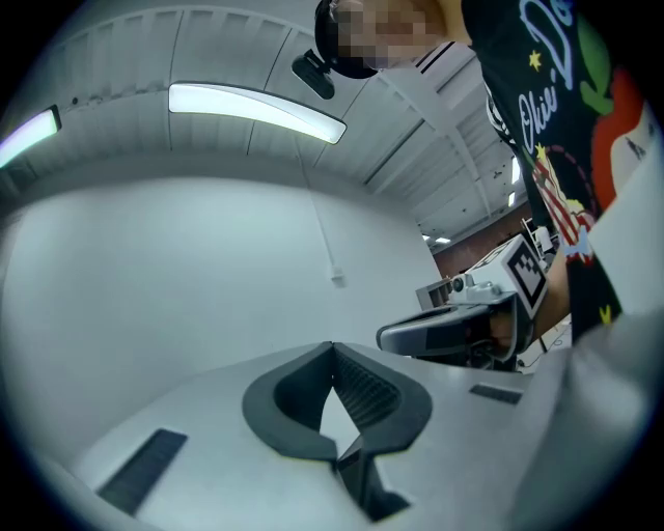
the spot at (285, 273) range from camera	0.98 m
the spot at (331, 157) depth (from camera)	1.55 m
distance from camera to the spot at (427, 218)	3.61 m
